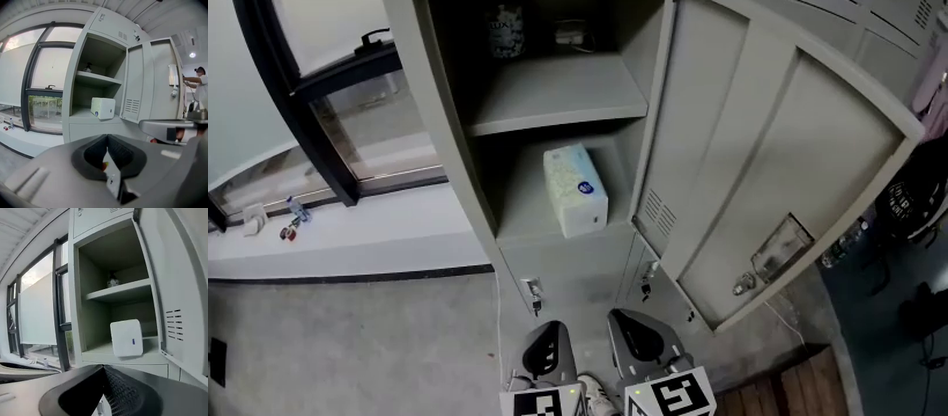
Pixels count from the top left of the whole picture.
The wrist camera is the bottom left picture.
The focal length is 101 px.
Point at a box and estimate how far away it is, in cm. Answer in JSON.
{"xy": [127, 338], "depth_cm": 24.5}
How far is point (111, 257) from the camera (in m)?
0.479
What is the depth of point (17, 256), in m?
1.655
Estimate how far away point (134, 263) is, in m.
0.560
